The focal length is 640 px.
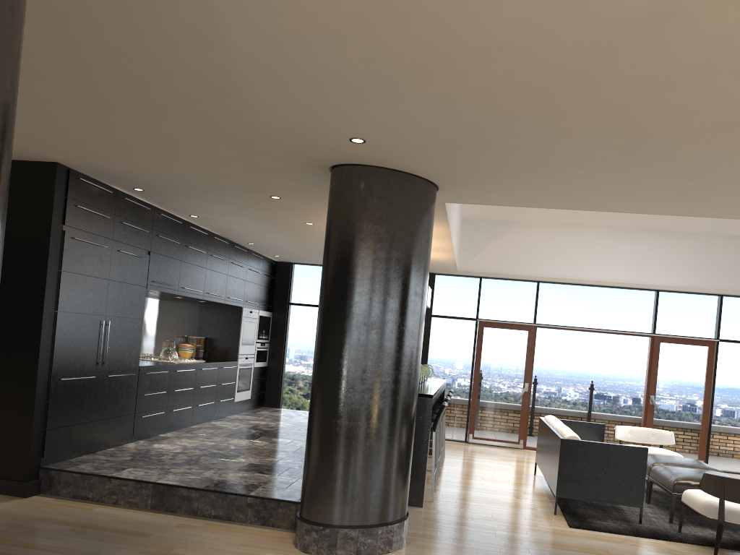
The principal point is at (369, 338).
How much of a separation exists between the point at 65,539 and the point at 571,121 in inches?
161

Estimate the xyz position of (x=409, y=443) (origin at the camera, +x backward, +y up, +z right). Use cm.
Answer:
(-476, -78, 29)

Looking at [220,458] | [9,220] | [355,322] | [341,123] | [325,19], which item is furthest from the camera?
[220,458]

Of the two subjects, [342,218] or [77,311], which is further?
[77,311]

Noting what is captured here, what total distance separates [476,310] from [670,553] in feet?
18.8

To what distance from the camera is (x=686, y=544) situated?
5.59m

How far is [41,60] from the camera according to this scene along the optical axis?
10.2ft

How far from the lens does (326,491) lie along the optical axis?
444 cm

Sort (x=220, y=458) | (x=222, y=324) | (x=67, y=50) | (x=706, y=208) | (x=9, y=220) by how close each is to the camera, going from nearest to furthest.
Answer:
(x=67, y=50)
(x=706, y=208)
(x=9, y=220)
(x=220, y=458)
(x=222, y=324)

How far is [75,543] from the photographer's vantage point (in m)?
4.23

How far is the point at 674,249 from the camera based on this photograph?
947 cm

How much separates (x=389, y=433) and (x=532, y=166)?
81.0 inches

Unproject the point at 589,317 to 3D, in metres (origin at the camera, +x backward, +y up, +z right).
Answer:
(-10.23, 0.34, 3.52)

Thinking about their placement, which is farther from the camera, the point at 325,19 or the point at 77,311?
the point at 77,311

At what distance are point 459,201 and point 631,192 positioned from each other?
4.39 ft

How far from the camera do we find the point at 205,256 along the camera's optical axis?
26.5 ft

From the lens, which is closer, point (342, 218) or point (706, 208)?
point (342, 218)

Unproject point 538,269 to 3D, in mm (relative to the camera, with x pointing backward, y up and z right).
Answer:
(-9776, 1053, 2575)

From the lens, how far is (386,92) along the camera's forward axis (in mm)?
3107

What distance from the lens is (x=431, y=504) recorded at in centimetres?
616

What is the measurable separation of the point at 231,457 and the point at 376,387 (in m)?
2.58

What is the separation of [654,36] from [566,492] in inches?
186

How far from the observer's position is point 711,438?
9.91m
